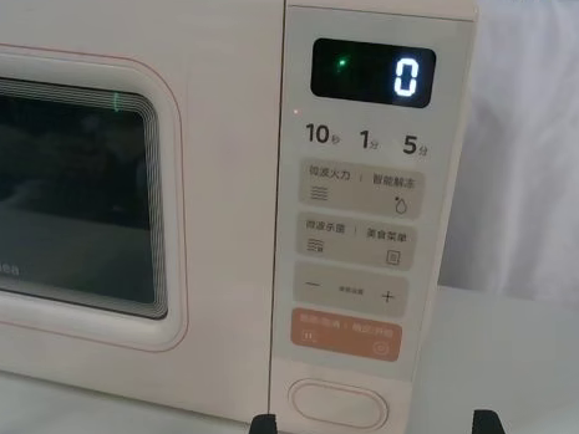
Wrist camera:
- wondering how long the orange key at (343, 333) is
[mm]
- 59 millimetres
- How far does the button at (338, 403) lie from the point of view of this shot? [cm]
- 28.0 centimetres
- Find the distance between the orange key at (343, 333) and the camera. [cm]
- 26.2 centimetres
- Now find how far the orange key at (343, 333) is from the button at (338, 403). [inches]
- 1.8 inches
